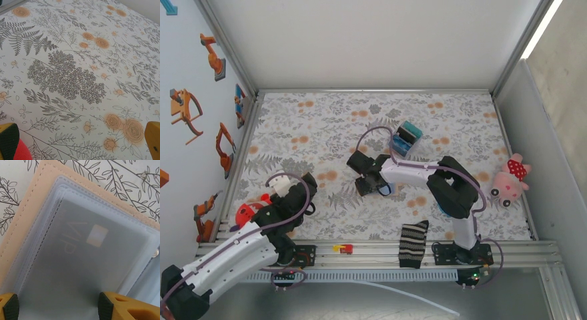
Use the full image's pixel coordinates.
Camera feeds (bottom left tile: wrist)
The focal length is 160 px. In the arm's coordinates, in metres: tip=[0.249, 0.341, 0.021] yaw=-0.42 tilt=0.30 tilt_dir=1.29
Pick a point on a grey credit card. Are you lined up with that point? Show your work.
Grey credit card: at (81, 255)
Going straight down, the gripper lands at: (58, 297)
Gap right in the image ≈ 0.013 m
Gap up in the image ≈ 0.027 m
Image right, in the arm's axes = (cos(yaw), sin(yaw)) = (cos(-0.42), sin(-0.42)) = (0.913, -0.408)
Image up, in the arm's axes = (-sin(yaw), cos(yaw)) = (0.408, 0.913)
Move = gap right × image right + gap up × image up = 0.013 × (0.913, -0.408) + 0.027 × (0.408, 0.913) = (0.023, 0.019) m
New position = tip + move = (0.249, 0.341) + (0.023, 0.019) = (0.272, 0.360) m
Distance to move = √(0.023² + 0.019²) = 0.030 m
Lined up (within 0.02 m)? 0.030 ≥ 0.02, so no
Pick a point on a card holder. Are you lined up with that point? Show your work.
Card holder: at (15, 233)
Going straight down, the gripper lands at: (58, 297)
Gap right in the image ≈ -0.026 m
Gap up in the image ≈ 0.040 m
Image right, in the arm's axes = (cos(yaw), sin(yaw)) = (cos(-0.42), sin(-0.42)) = (0.913, -0.408)
Image up, in the arm's axes = (-sin(yaw), cos(yaw)) = (0.408, 0.913)
Move = gap right × image right + gap up × image up = -0.026 × (0.913, -0.408) + 0.040 × (0.408, 0.913) = (-0.007, 0.047) m
New position = tip + move = (0.249, 0.341) + (-0.007, 0.047) = (0.242, 0.388) m
Distance to move = √((-0.007)² + 0.047²) = 0.048 m
Lined up (within 0.02 m)? 0.048 ≥ 0.02, so no
